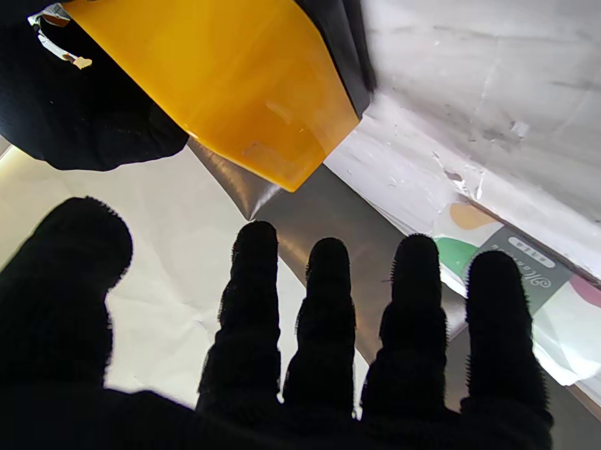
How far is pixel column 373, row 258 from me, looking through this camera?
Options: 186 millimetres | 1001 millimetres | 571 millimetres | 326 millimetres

571 millimetres

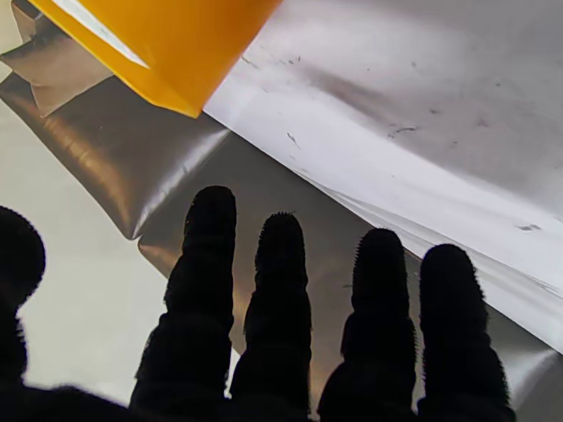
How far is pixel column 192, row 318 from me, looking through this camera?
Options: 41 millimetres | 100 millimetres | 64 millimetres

100 millimetres

